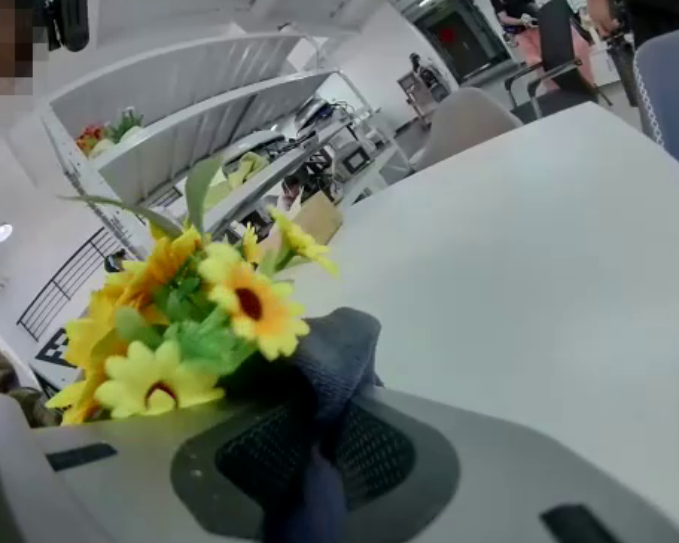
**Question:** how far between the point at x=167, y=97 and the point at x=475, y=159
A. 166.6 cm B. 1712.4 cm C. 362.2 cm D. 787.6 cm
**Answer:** A.

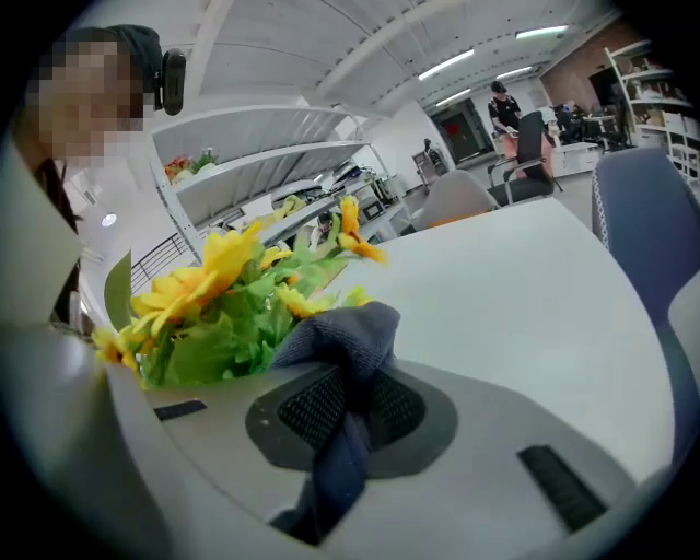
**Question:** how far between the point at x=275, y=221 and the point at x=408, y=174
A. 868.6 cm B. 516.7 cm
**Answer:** B.

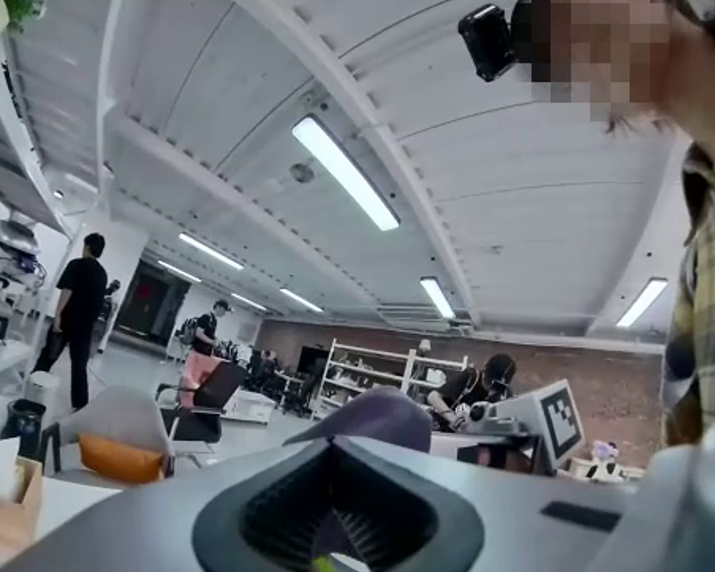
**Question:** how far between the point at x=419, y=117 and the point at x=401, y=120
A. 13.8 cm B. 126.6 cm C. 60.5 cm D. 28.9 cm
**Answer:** A.

